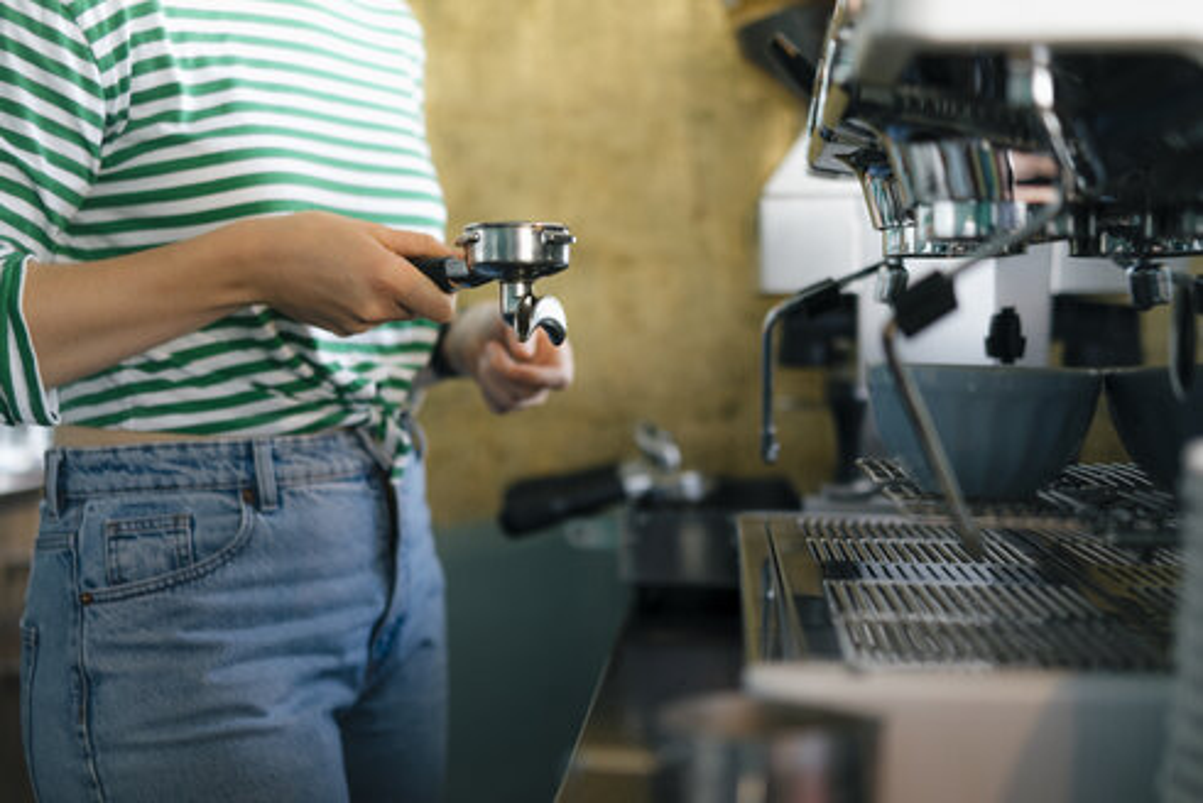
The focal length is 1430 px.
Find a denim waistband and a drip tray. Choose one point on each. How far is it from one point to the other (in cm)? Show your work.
Denim waistband: at (209, 466), depth ≈ 97.4 cm
Drip tray: at (956, 598), depth ≈ 81.8 cm
Gap across the image ≈ 47.6 cm
Depth gap = 97.4 − 81.8 = 15.6 cm
Total distance = √(gap across the image² + depth gap²) = √(47.6² + 15.6²) = 50.1 cm
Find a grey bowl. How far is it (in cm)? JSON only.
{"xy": [991, 424], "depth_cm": 89.1}
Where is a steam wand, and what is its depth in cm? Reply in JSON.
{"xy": [942, 302], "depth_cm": 77.2}
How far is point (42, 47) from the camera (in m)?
0.88
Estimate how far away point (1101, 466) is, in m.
0.94
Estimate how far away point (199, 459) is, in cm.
97.3
